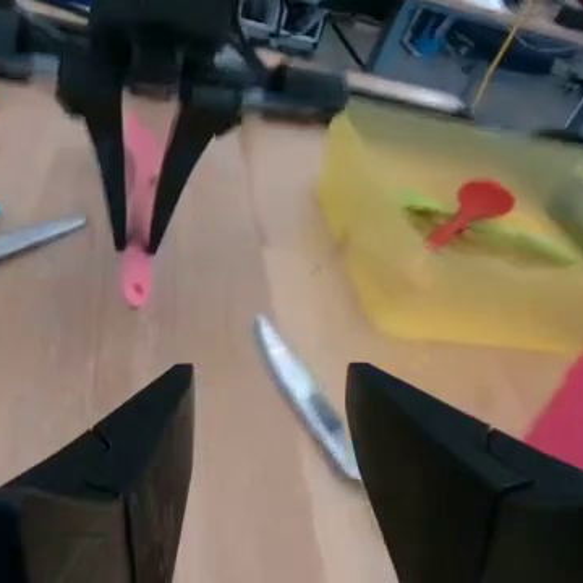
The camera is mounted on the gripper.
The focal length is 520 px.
if the hand moves 44 cm straight ahead, does it still fall short of the red utensil @ (486, 200) Answer: No.
Give the lateral move that would center the gripper on the red utensil @ (486, 200). Give it in centimeters. Just the number. Use signs: + is right. Answer: 20.0
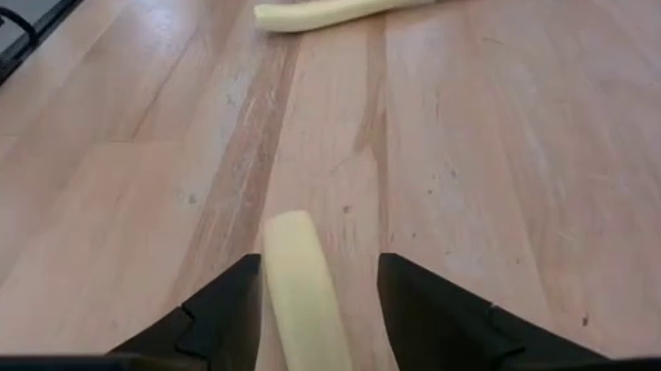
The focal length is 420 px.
if the hand moves 25 cm straight ahead, does it still fall short of the cream-handled knife @ (304, 16) Answer: No.
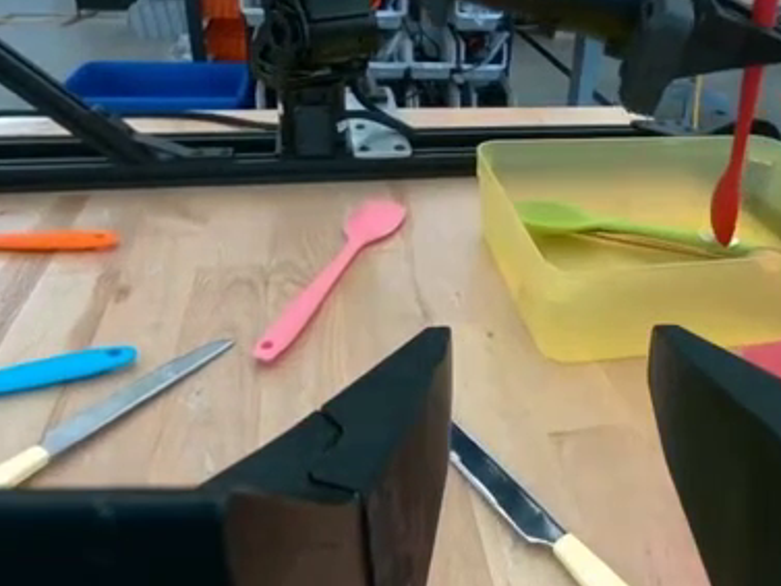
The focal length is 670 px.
if the hand moves 80 cm straight ahead, does it still fall short of the green utensil @ (552, 216) Answer: No.
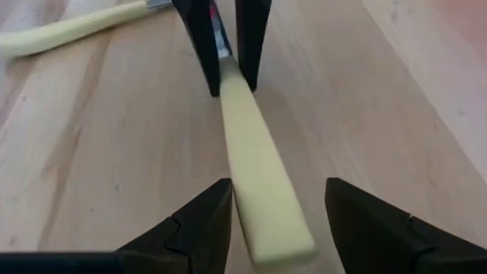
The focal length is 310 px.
if the hand moves 6 cm straight ahead, does it still fall short of the cream-handled knife @ (27, 42) Answer: Yes.
